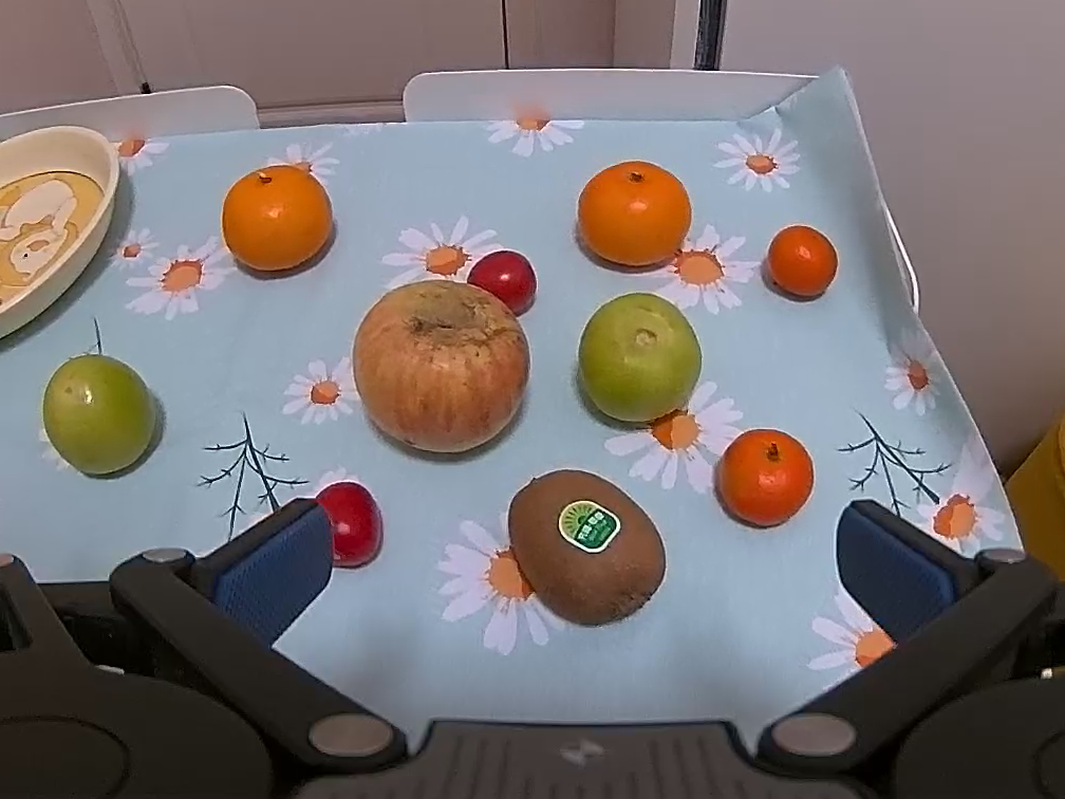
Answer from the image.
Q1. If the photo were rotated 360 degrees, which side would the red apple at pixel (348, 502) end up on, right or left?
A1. left

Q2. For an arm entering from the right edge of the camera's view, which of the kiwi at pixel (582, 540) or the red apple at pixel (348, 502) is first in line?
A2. the kiwi

